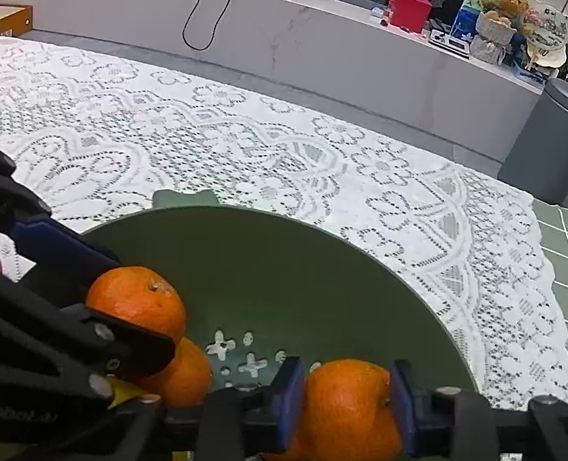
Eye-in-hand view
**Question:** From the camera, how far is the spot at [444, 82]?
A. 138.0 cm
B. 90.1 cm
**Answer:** A

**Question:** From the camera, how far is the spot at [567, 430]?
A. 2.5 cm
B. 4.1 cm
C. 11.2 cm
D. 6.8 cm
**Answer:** D

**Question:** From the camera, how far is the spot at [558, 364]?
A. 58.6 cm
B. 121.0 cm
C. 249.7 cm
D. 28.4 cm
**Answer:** D

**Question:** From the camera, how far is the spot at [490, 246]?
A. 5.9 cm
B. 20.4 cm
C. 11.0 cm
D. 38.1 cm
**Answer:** D

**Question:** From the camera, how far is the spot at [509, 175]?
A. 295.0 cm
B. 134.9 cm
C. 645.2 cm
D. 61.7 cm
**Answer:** B

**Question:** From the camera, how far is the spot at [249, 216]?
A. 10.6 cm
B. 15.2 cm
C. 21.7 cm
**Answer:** C

